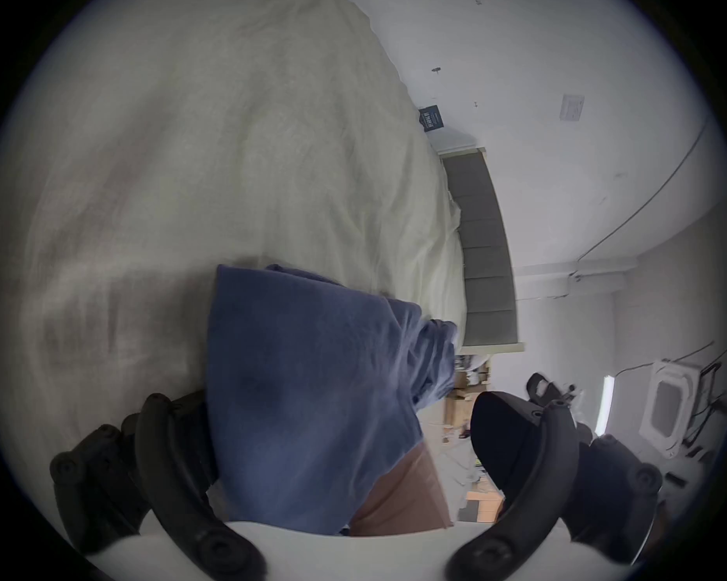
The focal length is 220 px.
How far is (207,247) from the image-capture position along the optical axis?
72 millimetres

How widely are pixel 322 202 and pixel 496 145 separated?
1585 mm

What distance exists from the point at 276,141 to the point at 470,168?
1.345 m

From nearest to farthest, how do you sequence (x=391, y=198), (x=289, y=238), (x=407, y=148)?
(x=289, y=238) < (x=391, y=198) < (x=407, y=148)

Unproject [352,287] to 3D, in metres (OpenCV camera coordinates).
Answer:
(-0.008, -0.002, 0.172)

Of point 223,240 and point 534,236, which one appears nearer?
point 223,240

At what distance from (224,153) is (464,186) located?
1.297 meters

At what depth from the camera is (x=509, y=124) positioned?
0.874 m

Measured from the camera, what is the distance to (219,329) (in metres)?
0.062

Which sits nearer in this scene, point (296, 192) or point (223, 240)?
point (223, 240)

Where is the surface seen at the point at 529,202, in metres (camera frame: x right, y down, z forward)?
(1.642, -0.871, 1.675)

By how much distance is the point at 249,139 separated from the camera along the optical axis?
86mm

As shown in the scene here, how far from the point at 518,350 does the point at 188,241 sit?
115.3 centimetres

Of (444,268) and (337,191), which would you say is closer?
(337,191)

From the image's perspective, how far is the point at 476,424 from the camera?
74 mm

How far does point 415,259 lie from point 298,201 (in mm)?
265

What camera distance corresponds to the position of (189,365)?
0.203 feet

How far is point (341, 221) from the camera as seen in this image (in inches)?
6.40

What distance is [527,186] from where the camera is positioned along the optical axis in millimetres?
1440

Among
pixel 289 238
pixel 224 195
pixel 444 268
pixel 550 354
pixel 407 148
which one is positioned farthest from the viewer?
pixel 550 354

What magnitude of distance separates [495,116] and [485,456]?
1493 millimetres

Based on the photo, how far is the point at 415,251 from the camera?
0.359 m

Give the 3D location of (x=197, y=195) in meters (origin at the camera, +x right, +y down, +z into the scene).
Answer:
(-0.066, -0.038, 0.067)
